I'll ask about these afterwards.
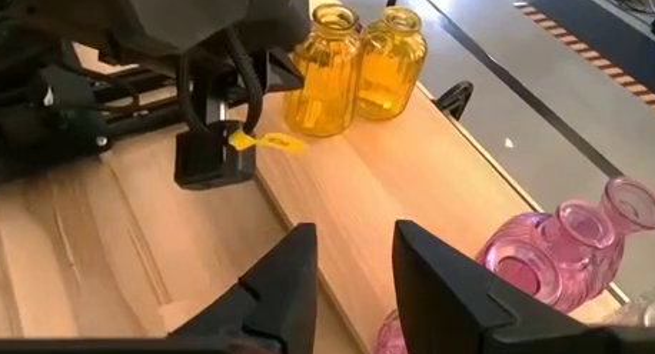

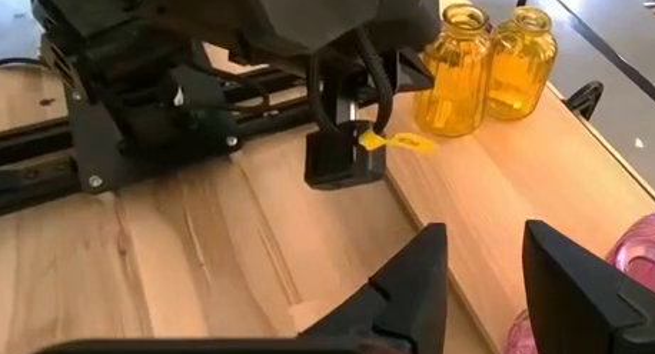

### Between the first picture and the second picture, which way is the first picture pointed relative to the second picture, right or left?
right

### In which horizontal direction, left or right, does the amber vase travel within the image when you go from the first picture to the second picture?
right

